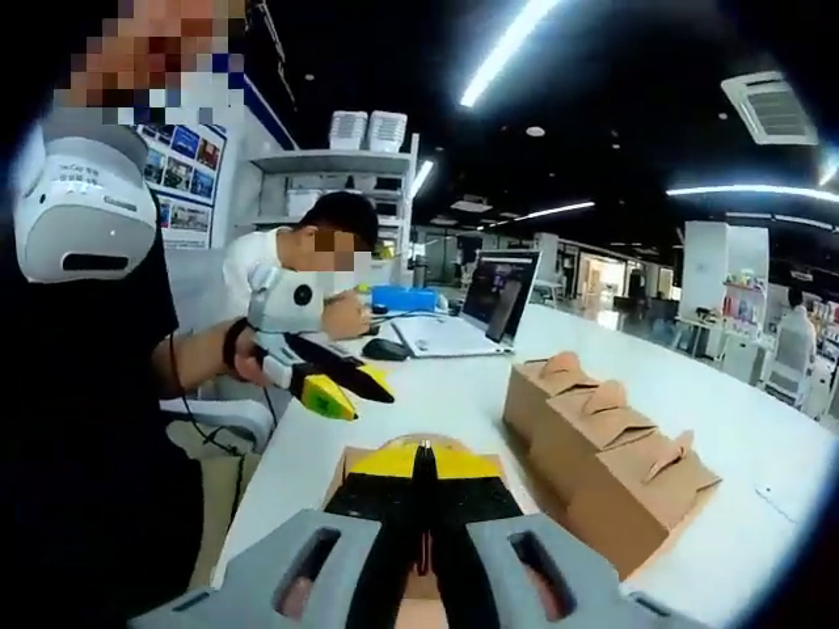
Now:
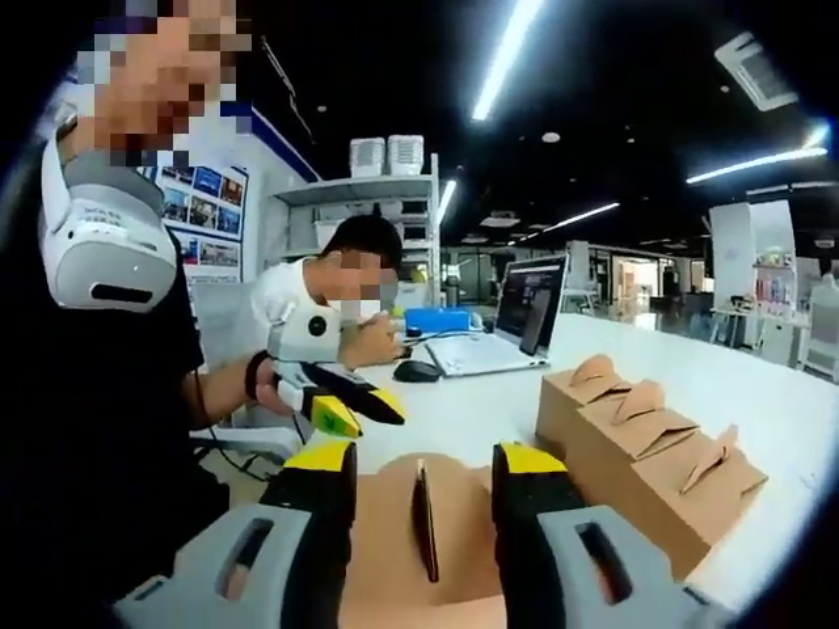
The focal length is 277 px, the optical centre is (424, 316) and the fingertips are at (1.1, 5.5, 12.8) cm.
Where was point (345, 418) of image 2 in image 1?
[339, 400]
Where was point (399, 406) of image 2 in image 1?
[387, 386]
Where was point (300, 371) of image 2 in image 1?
[286, 345]
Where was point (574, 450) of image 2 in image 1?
[541, 437]
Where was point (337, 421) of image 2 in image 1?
[331, 402]
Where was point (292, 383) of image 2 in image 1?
[280, 359]
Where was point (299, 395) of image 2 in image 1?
[288, 372]
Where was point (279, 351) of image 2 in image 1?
[262, 322]
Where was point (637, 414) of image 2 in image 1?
[602, 410]
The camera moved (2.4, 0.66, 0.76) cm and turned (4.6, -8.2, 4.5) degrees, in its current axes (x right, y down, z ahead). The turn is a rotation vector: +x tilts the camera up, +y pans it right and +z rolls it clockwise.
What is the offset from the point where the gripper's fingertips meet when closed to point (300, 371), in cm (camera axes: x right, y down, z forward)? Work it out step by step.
Same point in image 1: (286, 345)
Lens distortion: too large to triangulate
Estimated depth: about 26.0 cm
Right of the camera: about -12.7 cm
Down from the camera: about 5.7 cm
From the fingertips = (right, down, depth) - fingertips = (-12.7, 5.7, 26.0) - (1.1, 5.5, 12.8) = (-13.8, 0.2, 13.2) cm
Is that point where the fingertips would close? no
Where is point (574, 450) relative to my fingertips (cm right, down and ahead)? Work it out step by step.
Same point in image 1: (541, 437)
Lens distortion: too large to triangulate
Estimated depth: about 21.2 cm
Right of the camera: about 14.3 cm
Down from the camera: about 12.7 cm
From the fingertips = (right, down, depth) - fingertips = (14.3, 12.7, 21.2) - (1.1, 5.5, 12.8) = (13.2, 7.2, 8.4) cm
Is that point where the fingertips would close? no
